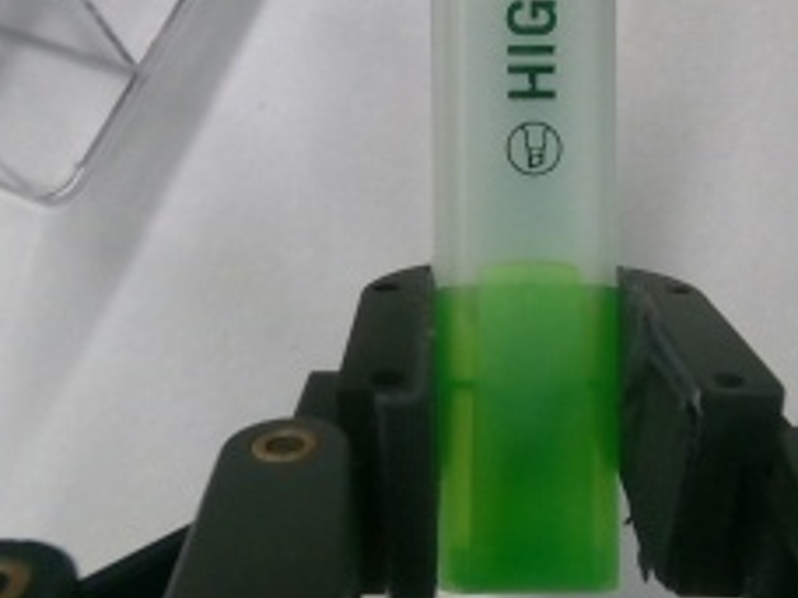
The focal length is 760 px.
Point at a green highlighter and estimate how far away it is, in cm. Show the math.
Pixel: (519, 36)
Endpoints: (439, 289), (614, 287)
Size in the image = √((614 − 439)² + (289 − 287)²) = 175 px
Actual size ≈ 2.1 cm
Distance = focal length × actual size / size in the image = 760 × 2.1 / 175 = 9.1 cm
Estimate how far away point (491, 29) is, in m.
0.091
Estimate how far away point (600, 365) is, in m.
0.093
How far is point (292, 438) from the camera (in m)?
0.079
